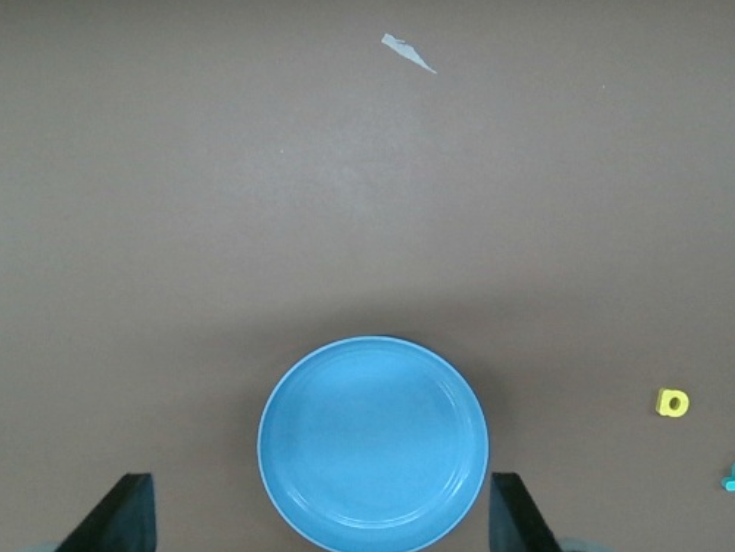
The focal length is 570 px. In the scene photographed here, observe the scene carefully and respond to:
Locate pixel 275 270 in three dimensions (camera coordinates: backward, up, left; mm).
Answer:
(-495, 5, 81)

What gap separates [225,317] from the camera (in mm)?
498

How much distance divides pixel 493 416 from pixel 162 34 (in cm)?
43.8

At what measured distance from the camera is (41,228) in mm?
489

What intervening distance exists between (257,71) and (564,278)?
31.9cm

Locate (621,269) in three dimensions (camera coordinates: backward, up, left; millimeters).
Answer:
(-499, 6, -222)

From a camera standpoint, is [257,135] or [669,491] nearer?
[257,135]

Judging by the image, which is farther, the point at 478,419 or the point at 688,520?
the point at 688,520

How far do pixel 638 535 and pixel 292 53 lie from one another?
1.737 feet

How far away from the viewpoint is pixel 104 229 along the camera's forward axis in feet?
1.606

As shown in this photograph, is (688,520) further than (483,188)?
Yes

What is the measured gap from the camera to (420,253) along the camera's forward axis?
495 millimetres

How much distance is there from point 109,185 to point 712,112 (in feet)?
1.716

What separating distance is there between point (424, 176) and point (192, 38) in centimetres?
22.9

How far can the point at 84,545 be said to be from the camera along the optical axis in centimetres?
11.5

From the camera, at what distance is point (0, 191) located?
485 mm

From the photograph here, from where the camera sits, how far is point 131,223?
0.489 m

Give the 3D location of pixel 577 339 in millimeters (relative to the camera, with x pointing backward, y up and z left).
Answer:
(-505, -56, -185)

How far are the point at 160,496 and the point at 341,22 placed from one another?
448 mm

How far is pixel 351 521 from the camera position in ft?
1.666

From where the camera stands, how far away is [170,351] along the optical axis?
0.501 metres
